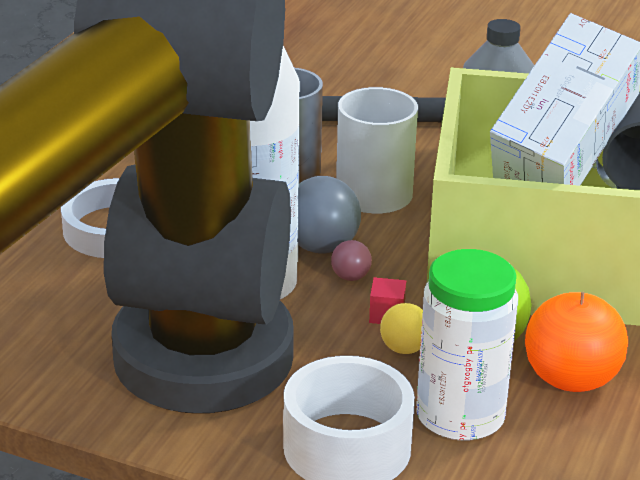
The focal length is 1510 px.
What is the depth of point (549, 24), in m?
1.72
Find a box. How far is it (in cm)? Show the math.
Position in the image: (567, 105)
Edge pixels: (521, 179), (615, 32)
Apparent span = √((615 - 521)² + (179 - 32)²) = 174 px
True span ≈ 14.0 cm
Depth = focal length · true span / apparent span = 1510 · 14.0 / 174 = 121.5 cm
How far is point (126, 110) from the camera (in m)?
0.93
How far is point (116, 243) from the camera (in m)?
1.08
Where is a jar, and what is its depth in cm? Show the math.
Position in the image: (466, 344)
Edge pixels: (458, 439), (475, 249)
Apparent span = √((475 - 458)² + (439 - 249)²) = 191 px
True span ≈ 14.0 cm
Depth = focal length · true span / apparent span = 1510 · 14.0 / 191 = 110.7 cm
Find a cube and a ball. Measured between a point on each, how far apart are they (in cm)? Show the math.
Cube: pixel (385, 297), depth ≈ 121.1 cm
Ball: pixel (402, 328), depth ≈ 116.8 cm
Offset across the image ≈ 2.5 cm
Depth offset = 121.1 - 116.8 = 4.3 cm
Total distance = √(offset across the image² + depth offset²) = √(2.5² + 4.3²) = 5.0 cm
